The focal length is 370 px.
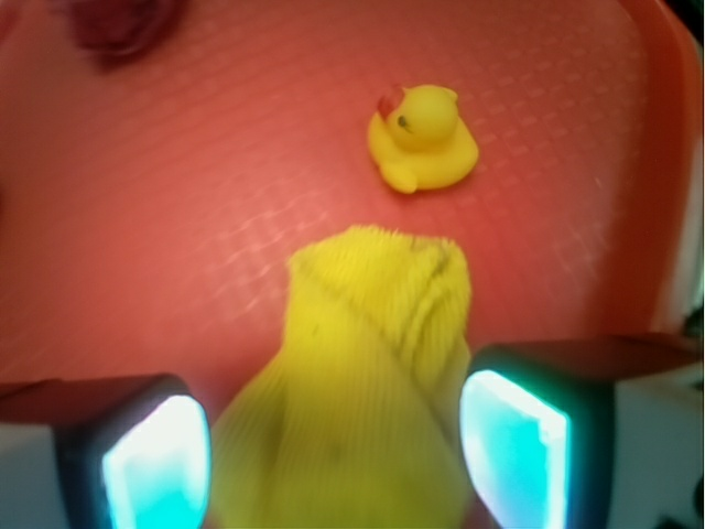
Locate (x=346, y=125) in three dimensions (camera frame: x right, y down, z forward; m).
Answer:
(0.004, -0.051, 0.126)

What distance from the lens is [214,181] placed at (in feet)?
0.414

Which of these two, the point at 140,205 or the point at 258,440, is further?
the point at 140,205

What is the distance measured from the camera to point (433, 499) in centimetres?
9.2

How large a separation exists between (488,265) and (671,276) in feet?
0.182

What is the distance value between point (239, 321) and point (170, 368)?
0.028 metres

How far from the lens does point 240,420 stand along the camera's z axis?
0.104m

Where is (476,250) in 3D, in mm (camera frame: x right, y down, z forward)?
(47, -6, 119)

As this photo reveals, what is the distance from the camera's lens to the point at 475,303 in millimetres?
117

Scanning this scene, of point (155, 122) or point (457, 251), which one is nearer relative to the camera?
point (457, 251)

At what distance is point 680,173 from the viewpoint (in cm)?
10.8

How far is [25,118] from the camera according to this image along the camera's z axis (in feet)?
0.438

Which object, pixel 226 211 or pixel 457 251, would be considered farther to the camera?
pixel 226 211

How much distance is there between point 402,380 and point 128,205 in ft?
0.361

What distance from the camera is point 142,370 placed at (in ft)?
0.393

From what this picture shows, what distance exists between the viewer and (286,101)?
12.8cm

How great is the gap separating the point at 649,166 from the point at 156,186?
0.571ft

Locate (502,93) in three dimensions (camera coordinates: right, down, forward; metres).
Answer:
(0.060, -0.063, 0.125)

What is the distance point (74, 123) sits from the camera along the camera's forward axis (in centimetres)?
13.2

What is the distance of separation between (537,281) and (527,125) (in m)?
0.055
